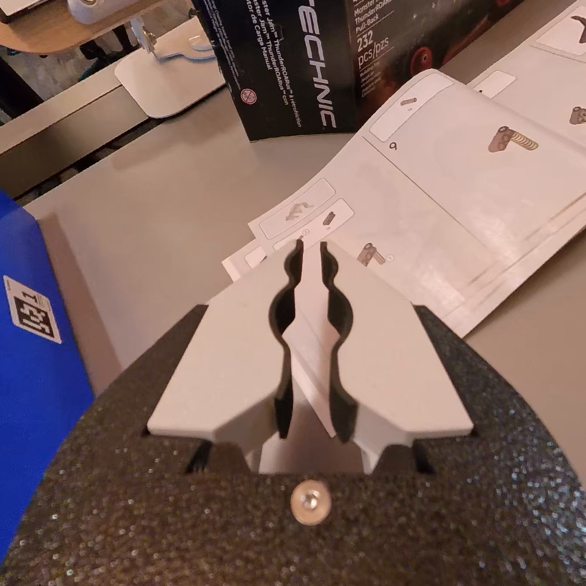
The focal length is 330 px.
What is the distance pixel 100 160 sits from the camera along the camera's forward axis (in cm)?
31.7

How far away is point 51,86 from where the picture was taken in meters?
2.158

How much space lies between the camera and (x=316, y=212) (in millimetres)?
210

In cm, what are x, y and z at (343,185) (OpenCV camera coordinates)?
(3.5, -7.2, 20.7)

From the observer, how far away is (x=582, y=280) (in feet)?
0.484

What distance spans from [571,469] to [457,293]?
0.109 metres

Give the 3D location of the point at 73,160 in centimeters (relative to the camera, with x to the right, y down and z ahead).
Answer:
(-20.6, -13.0, 32.1)

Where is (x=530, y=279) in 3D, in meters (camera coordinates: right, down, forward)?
(0.120, -0.008, 0.155)

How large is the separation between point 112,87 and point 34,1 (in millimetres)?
180

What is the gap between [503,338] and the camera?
0.147m

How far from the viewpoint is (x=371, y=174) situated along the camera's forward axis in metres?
0.196

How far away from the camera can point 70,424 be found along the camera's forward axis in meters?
0.168

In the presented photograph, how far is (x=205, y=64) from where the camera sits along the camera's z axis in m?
0.333

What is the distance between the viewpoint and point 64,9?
0.212 m
